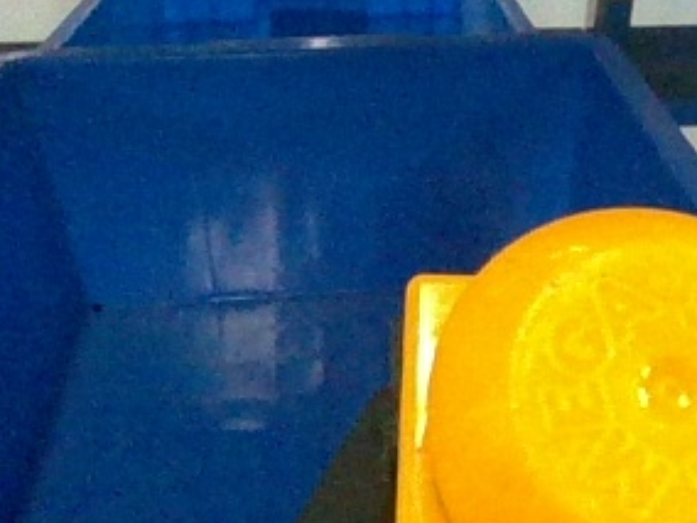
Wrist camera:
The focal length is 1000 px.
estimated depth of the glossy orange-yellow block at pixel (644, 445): 0.062 meters
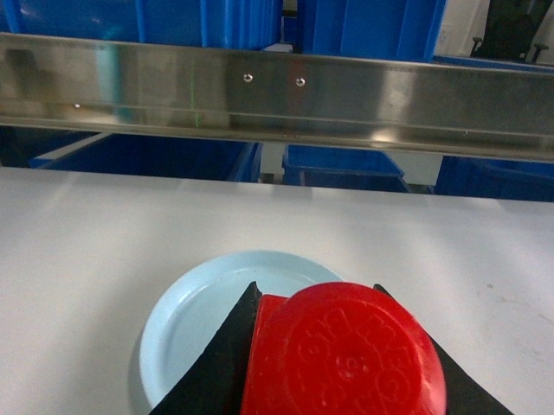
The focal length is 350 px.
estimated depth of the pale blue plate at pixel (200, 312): 0.303 meters
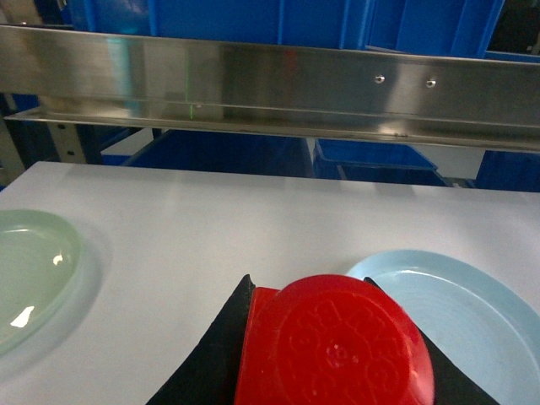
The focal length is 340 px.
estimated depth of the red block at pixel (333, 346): 0.062 meters
